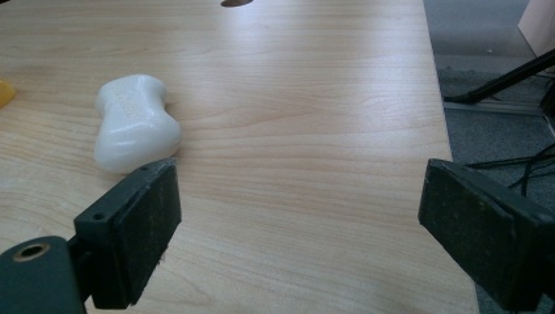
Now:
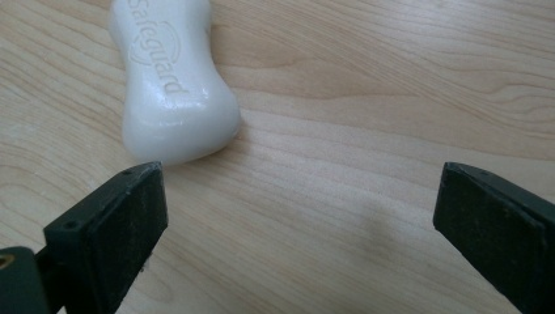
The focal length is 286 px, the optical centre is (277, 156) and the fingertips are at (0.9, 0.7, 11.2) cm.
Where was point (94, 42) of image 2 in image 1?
[85, 125]
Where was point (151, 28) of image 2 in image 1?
[122, 93]
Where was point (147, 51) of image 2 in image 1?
[118, 103]
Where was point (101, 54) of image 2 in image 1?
[88, 130]
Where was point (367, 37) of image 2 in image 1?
[274, 92]
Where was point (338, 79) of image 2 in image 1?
[255, 114]
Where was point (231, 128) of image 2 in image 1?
[174, 137]
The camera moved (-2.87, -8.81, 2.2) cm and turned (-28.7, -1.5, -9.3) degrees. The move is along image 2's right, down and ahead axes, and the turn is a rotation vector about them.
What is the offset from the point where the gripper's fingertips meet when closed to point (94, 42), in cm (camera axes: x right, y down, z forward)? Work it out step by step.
In image 1: (85, 125)
Lens distortion: small
With the camera's turn undone = (85, 125) rotated by (28.7, 1.5, 9.3) degrees = (73, -82)
Disparity in y = -82 - 42 = -124 px
Pixels from centre = -82 - 156 = -238 px
Depth = (focal length * move down - pixels from centre * move ahead) / disparity = (286 * (-8.81) - (-238) * 2.2) / (-124) = (-2519.66 - (-523.6)) / (-124) = -1996.06 / (-124) = 16.1 cm
Right of the camera = (x - centre x) * depth / focal length = (94 - 277) * 16.1 / 286 = -10.3 cm
Down from the camera = (y - centre y) * depth / focal length = (42 - 156) * 16.1 / 286 = -6.4 cm
Offset = (right, down, depth) - fingertips = (-10.3, -6.4, 16.1) - (0.9, 0.7, 11.2) = (-11.2, -7.1, 4.9) cm
Is that point where the fingertips would close? no
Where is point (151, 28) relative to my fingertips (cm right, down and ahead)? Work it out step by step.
In image 1: (122, 93)
Lens distortion: small
With the camera's turn undone = (122, 93) rotated by (28.7, 1.5, 9.3) degrees = (113, -126)
Disparity in y = -126 - 28 = -154 px
Pixels from centre = -126 - 156 = -282 px
Depth = (focal length * move down - pixels from centre * move ahead) / disparity = (286 * (-8.81) - (-282) * 2.2) / (-154) = (-2519.66 - (-620.4)) / (-154) = -1899.26 / (-154) = 12.3 cm
Right of the camera = (x - centre x) * depth / focal length = (151 - 277) * 12.3 / 286 = -5.4 cm
Down from the camera = (y - centre y) * depth / focal length = (28 - 156) * 12.3 / 286 = -5.5 cm
Offset = (right, down, depth) - fingertips = (-5.4, -5.5, 12.3) - (0.9, 0.7, 11.2) = (-6.3, -6.2, 1.1) cm
Is that point where the fingertips would close? no
